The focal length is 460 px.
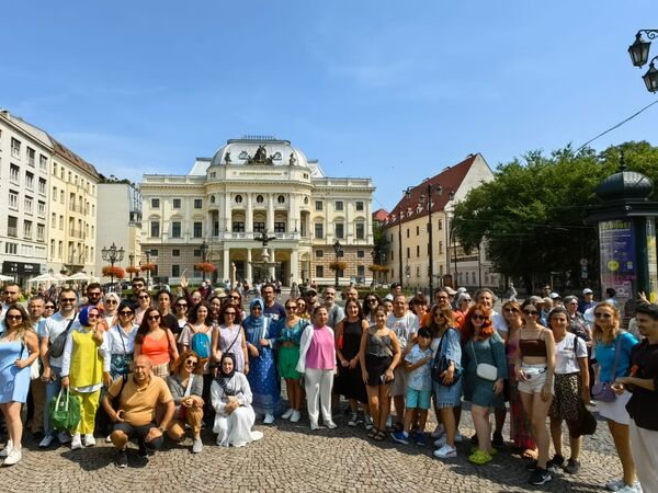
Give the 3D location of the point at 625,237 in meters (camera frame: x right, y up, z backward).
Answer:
(6.97, 0.22, -11.97)

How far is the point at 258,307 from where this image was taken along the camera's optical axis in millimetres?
6638

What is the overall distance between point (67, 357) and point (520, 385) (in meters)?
5.05

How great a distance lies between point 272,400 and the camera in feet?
21.6

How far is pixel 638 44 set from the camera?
10.3 meters

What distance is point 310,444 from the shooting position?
5.74 m

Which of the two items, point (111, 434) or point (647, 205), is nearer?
point (111, 434)

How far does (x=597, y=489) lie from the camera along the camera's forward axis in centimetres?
484

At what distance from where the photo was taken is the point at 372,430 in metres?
6.22

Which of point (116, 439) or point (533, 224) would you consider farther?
point (533, 224)

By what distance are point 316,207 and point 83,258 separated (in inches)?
1260

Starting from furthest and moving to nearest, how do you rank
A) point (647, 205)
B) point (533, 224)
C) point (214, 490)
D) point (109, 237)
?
point (109, 237) → point (533, 224) → point (647, 205) → point (214, 490)

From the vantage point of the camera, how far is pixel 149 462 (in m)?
4.93

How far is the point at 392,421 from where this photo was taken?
22.0ft

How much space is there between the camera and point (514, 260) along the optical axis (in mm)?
38214

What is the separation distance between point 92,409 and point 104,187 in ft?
200

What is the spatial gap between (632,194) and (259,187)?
53343 millimetres

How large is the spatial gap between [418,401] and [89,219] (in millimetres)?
57928

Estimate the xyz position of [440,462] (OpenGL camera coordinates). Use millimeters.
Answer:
(1209, -2402, -5337)

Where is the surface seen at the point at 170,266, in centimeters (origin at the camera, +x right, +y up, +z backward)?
(-2239, -286, -6327)

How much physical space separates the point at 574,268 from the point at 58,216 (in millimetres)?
48986

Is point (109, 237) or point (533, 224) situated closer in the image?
point (533, 224)

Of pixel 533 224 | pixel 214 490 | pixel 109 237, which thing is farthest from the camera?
pixel 109 237
